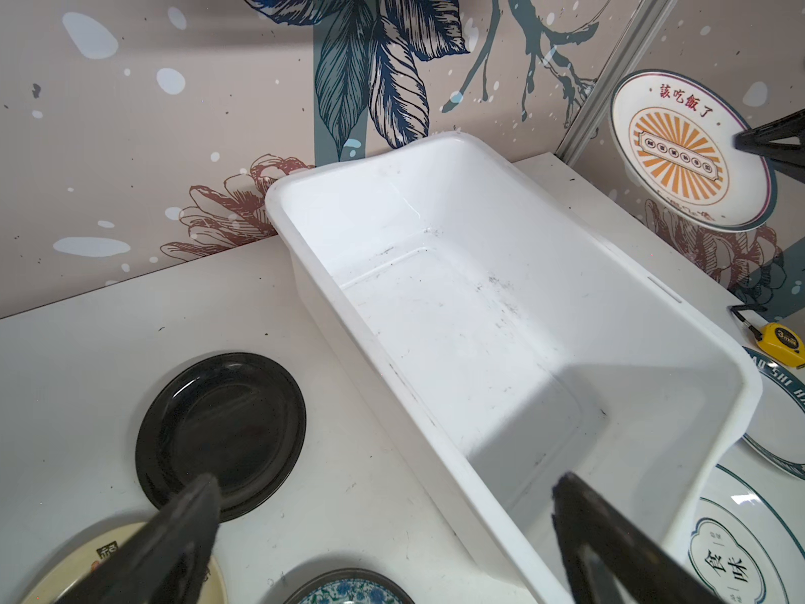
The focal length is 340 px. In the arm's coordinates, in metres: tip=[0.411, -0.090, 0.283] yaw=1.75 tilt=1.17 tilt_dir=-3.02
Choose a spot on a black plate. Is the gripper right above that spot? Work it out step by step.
Black plate: pixel (223, 434)
Spot straight below the gripper: (337, 566)
Gap right in the image ≈ -0.121 m
Gap up in the image ≈ 0.097 m
Image right, in the arm's axes = (cos(yaw), sin(yaw)) = (cos(1.75), sin(1.75)) = (-0.178, 0.984)
Image up, in the arm's axes = (-sin(yaw), cos(yaw)) = (-0.984, -0.178)
Move = gap right × image right + gap up × image up = -0.121 × (-0.178, 0.984) + 0.097 × (-0.984, -0.178) = (-0.074, -0.136) m
Goal = tip + move = (0.411, -0.090) + (-0.074, -0.136) = (0.337, -0.226) m
Length of the move = √((-0.074)² + (-0.136)²) = 0.155 m
Lined up (within 0.02 m)? 0.155 ≥ 0.02, so no
